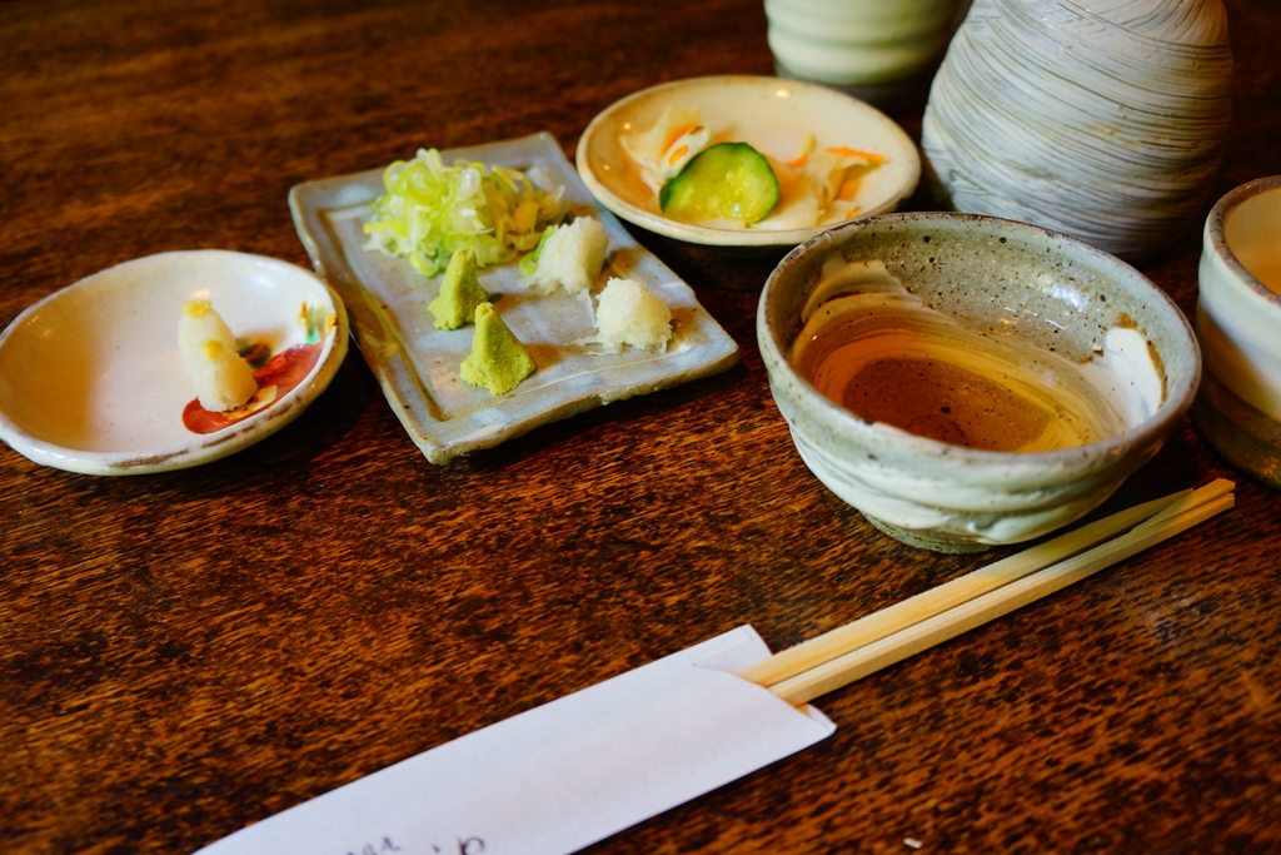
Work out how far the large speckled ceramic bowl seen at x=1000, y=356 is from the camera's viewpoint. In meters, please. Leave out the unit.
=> 0.293
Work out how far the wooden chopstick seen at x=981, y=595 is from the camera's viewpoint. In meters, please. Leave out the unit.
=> 0.257
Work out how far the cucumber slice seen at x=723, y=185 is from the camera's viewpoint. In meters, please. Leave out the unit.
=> 0.360
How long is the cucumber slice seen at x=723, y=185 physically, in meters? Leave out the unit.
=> 0.037
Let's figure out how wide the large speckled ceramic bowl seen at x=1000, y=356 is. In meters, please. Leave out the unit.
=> 0.102
